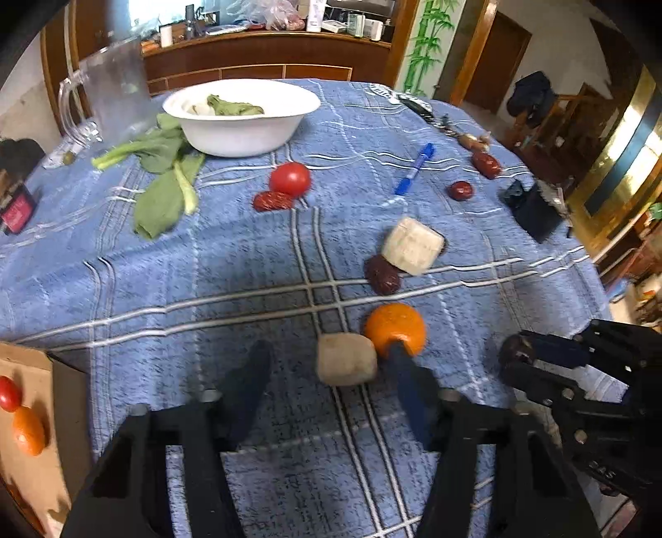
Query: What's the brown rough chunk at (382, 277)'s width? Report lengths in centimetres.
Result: Roughly 1.9 cm
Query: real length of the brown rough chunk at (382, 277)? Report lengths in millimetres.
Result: Roughly 27 mm
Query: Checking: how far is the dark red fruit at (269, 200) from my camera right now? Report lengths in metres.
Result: Roughly 0.171 m
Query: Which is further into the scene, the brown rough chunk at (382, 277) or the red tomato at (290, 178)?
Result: The red tomato
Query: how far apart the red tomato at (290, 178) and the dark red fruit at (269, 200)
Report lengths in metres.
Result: Roughly 0.024 m
